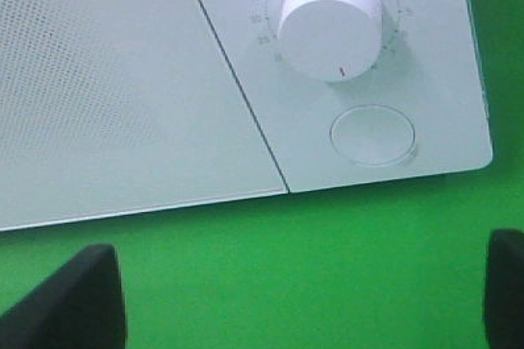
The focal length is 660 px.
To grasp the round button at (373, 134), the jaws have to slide right.
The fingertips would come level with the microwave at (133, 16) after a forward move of 5.8 inches.
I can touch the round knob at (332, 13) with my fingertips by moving 0.6 inches to the right, 0.9 inches up and 4.6 inches forward.
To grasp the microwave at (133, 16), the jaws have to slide left.
